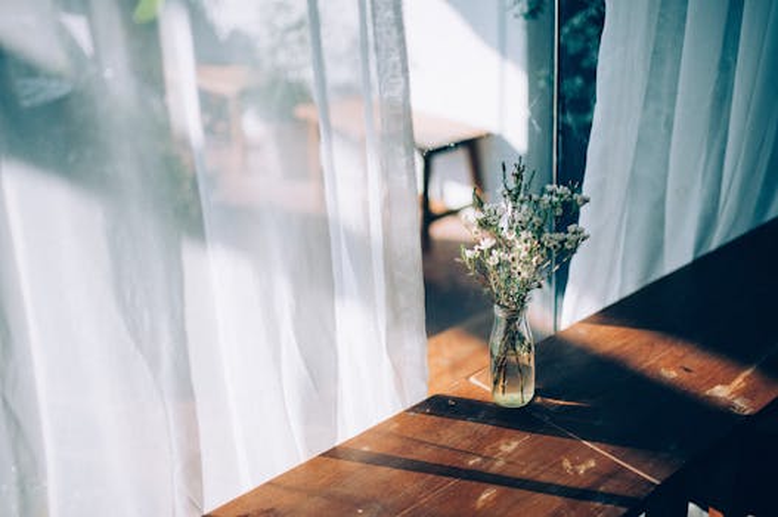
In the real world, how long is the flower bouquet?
About 1 foot
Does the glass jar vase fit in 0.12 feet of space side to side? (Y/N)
N
